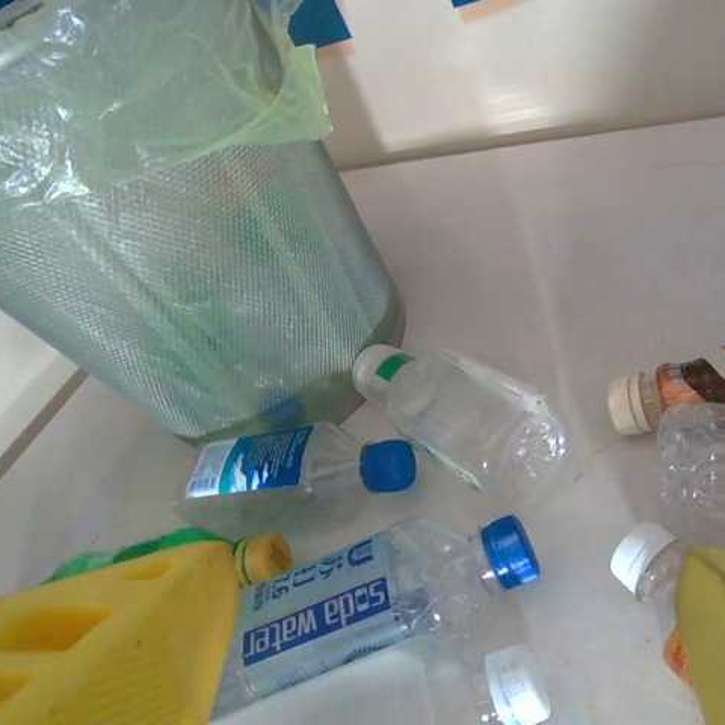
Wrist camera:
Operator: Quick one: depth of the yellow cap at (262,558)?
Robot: I'd say 32.8 centimetres.
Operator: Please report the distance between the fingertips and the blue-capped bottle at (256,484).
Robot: Something like 28.4 centimetres.
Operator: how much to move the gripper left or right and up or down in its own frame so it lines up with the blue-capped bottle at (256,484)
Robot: Move the gripper 11.8 centimetres to the left and 15.0 centimetres down.
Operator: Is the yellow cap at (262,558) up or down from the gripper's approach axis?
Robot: For pointing at the yellow cap at (262,558), the required vertical shift in the end effector's frame is down.
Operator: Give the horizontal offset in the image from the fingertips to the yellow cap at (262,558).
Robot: 10.7 centimetres to the left, roughly.
